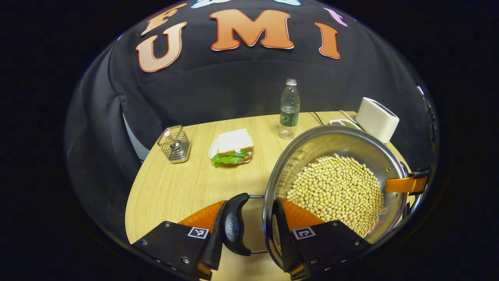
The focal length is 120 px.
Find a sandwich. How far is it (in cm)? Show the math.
Location: (234, 153)
Opposite edges: (217, 150), (253, 143)
Apparent span = √((253 − 217)² + (150 − 143)²) = 37 px
Real span ≈ 10.2 cm
Depth = focal length × real span / apparent span = 120 × 10.2 / 37 = 33.1 cm
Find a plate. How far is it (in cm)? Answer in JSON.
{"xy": [213, 148], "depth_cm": 40.5}
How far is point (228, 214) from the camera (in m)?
0.10
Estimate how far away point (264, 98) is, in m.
0.54
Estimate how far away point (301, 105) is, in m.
0.57
